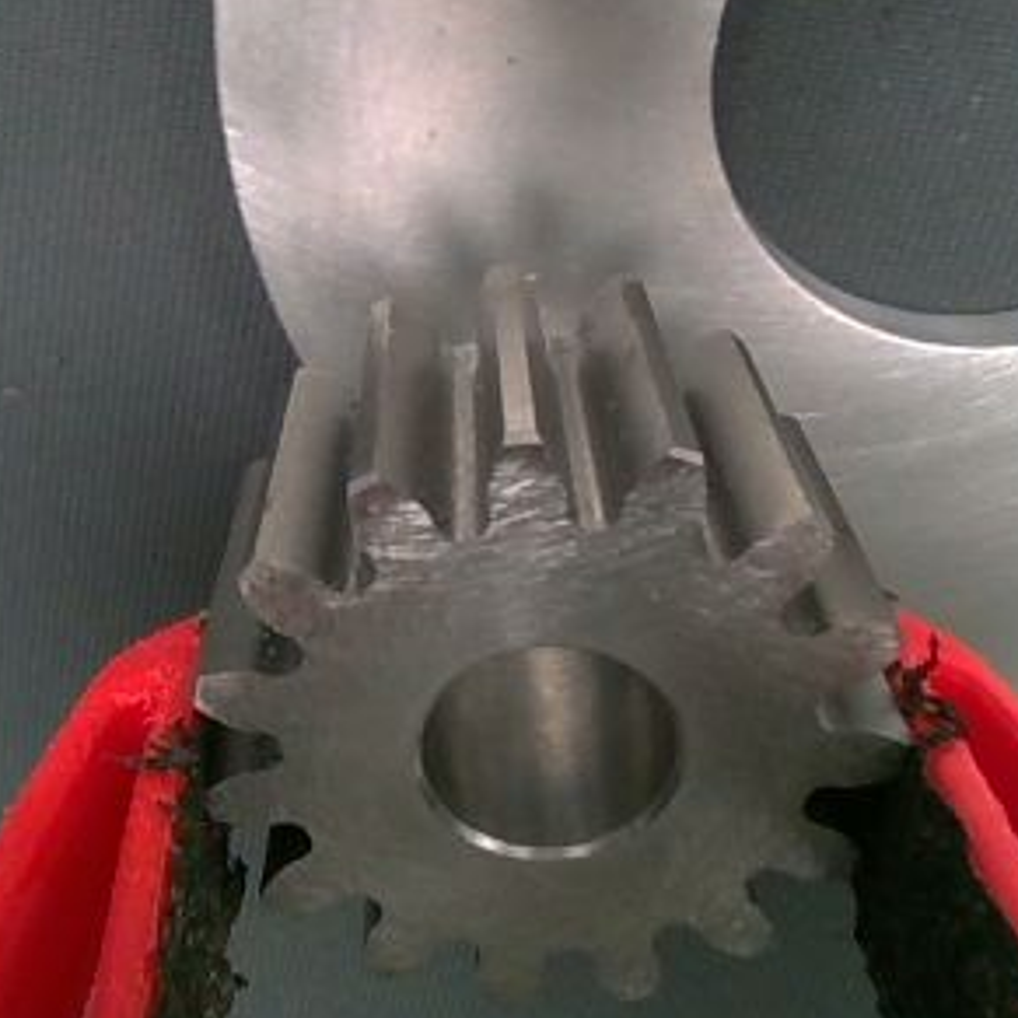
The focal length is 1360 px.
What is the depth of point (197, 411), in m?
0.140
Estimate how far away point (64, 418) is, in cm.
14.3
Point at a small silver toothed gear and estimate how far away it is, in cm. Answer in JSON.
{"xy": [592, 764], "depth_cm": 8.4}
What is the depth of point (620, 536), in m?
0.073
